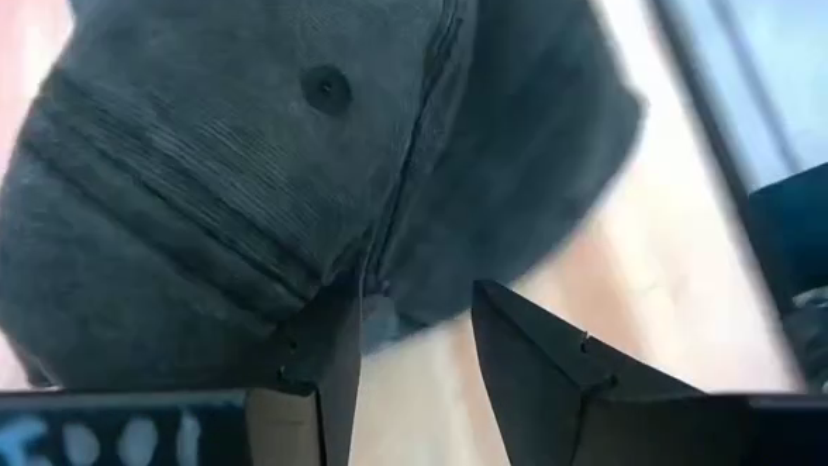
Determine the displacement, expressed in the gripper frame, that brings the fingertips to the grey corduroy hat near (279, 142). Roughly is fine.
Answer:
Left 29 mm / up 39 mm / back 11 mm
